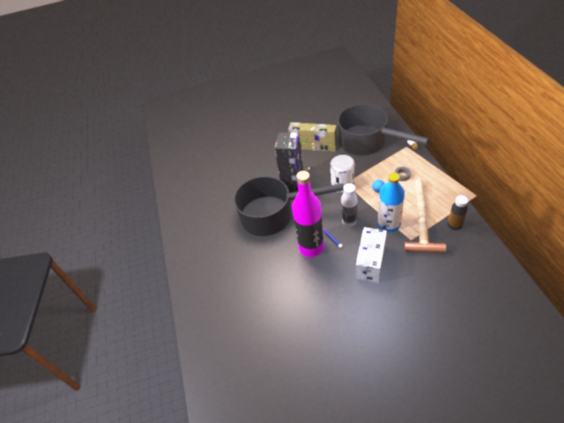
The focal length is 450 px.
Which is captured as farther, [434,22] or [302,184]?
[434,22]

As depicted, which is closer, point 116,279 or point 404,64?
point 404,64

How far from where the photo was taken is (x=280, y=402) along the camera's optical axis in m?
1.05

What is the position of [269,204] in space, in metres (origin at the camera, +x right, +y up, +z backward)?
(-0.042, 0.025, -1.459)

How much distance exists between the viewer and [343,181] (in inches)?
55.27

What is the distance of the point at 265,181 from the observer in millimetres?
1427

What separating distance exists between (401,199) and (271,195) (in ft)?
1.43

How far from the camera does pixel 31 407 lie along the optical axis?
1914 mm

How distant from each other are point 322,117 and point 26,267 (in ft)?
4.41

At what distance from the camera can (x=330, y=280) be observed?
1249mm

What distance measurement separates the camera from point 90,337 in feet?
6.90

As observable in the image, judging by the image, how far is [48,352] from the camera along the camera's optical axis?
2.07 m

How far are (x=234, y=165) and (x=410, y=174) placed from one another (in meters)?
0.61

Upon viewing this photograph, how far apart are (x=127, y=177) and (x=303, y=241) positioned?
1891mm

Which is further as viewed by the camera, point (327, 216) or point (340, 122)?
point (340, 122)

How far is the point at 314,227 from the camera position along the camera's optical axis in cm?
120.8

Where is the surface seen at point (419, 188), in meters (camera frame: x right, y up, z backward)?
(0.430, 0.073, -1.398)

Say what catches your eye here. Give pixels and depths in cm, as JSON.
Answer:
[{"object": "box", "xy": [315, 136], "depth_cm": 155.7}, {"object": "bottle", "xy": [349, 205], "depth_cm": 129.2}]
